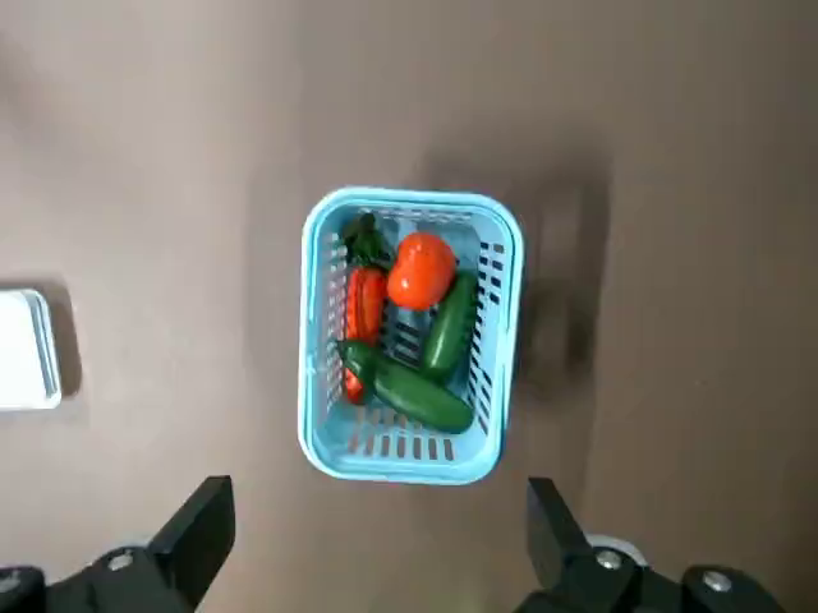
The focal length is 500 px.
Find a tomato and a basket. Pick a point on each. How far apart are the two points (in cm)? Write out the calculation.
Tomato: at (421, 270), depth ≈ 51.8 cm
Basket: at (407, 442), depth ≈ 53.2 cm
Offset in the image plane ≈ 18.5 cm
Depth offset = 53.2 − 51.8 = 1.4 cm
Total distance = √(offset in the image plane² + depth offset²) = √(18.5² + 1.4²) = 18.6 cm
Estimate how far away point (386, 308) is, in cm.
60.8
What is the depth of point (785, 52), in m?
0.559
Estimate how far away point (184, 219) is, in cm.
59.0
